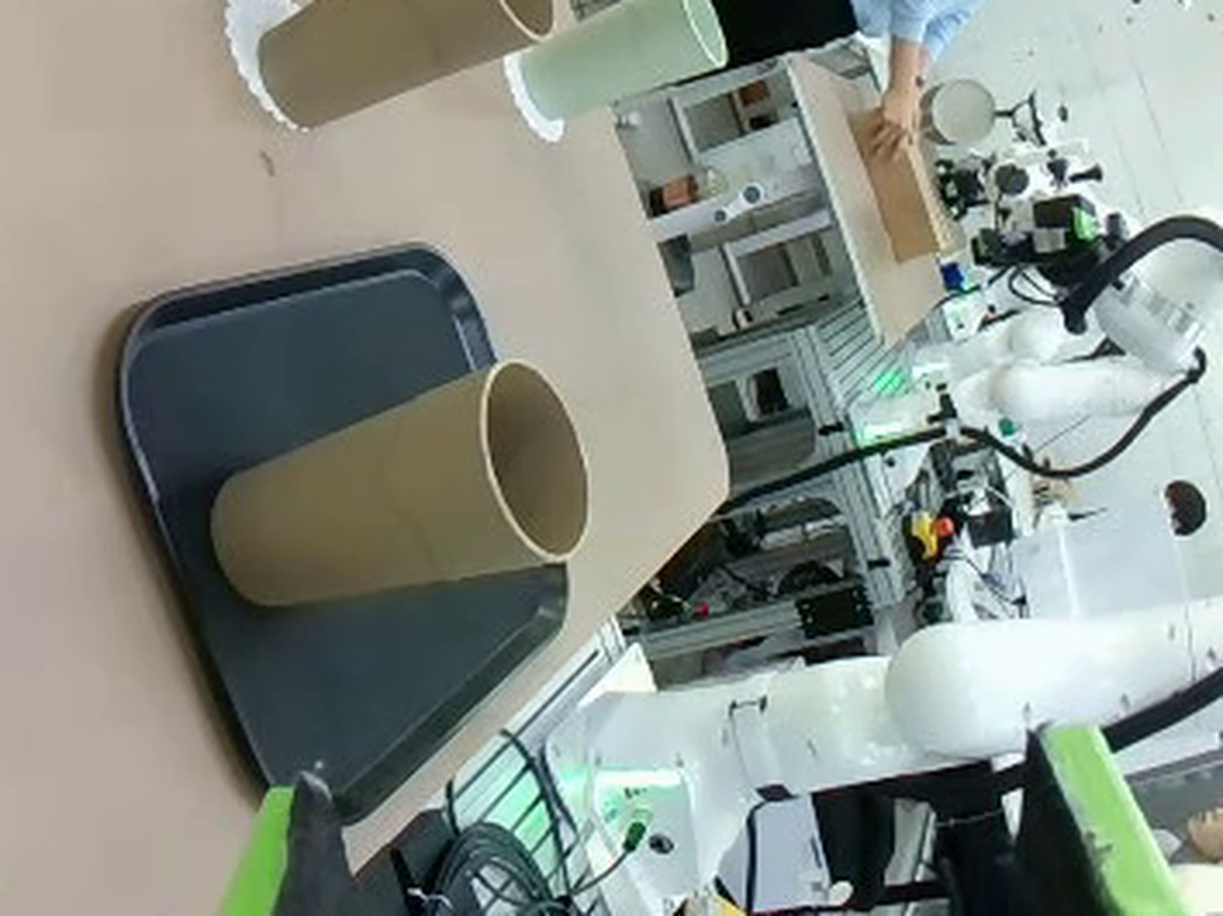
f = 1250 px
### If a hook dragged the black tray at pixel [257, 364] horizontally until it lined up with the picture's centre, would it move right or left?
right

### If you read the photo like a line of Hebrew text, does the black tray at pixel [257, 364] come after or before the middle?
after

